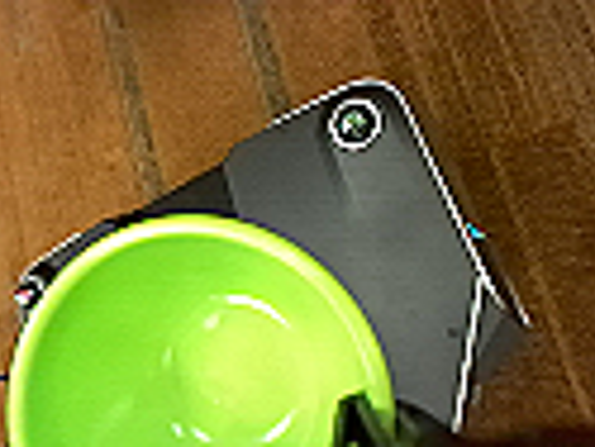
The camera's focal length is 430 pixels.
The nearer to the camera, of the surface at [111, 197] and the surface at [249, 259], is the surface at [249, 259].
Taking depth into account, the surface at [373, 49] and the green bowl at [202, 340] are 669 mm apart.
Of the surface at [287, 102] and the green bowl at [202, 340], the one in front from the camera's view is the green bowl at [202, 340].
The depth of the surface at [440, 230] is 401 mm.
